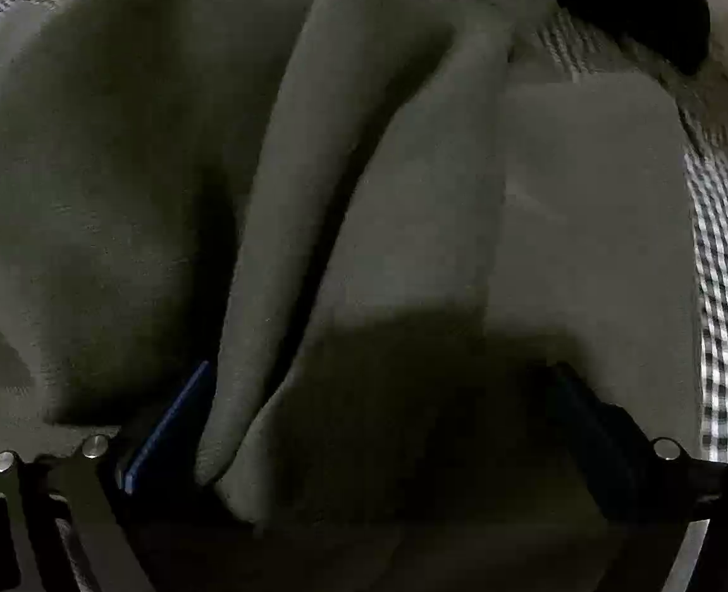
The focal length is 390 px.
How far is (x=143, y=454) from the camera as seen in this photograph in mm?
69

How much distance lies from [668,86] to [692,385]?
365 mm

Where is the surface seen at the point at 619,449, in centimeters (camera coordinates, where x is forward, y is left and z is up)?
(6.7, -5.6, -3.6)

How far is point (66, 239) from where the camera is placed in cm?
8.9

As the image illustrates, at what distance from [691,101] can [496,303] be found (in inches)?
16.01

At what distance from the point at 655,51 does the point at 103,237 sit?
615 mm

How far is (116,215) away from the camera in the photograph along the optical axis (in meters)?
0.098

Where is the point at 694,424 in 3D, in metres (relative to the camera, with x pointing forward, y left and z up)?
(0.105, -0.129, -0.056)

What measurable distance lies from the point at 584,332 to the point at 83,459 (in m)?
0.153

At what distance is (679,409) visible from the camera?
10.8cm

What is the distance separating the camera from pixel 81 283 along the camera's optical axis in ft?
0.310

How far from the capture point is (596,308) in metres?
0.124

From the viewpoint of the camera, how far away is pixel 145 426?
7.8cm

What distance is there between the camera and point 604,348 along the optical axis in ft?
0.390

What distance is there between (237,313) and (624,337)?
0.432ft

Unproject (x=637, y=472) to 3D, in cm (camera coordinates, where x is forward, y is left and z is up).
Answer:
(6.0, -5.6, -3.9)

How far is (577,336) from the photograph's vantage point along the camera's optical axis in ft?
0.399
